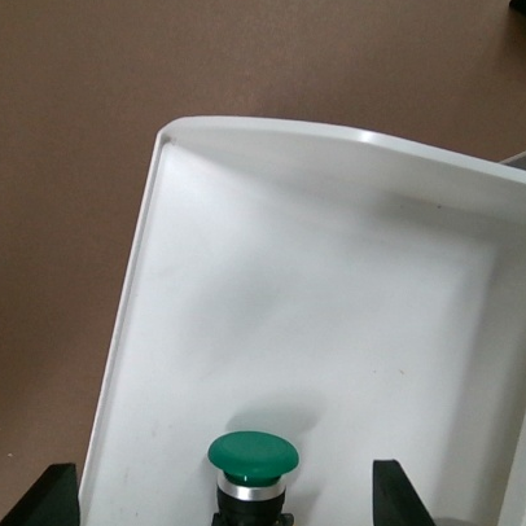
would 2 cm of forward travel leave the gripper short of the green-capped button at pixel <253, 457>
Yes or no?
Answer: yes
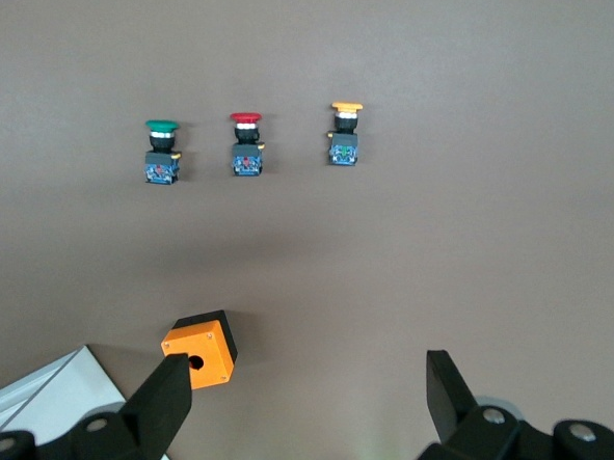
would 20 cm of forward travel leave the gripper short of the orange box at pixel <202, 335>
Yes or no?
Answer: yes
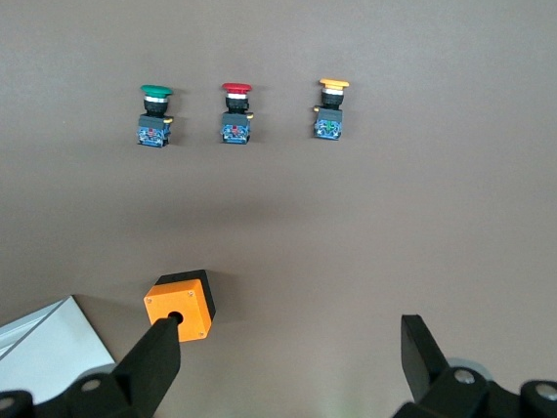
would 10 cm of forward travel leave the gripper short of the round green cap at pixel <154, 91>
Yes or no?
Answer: yes
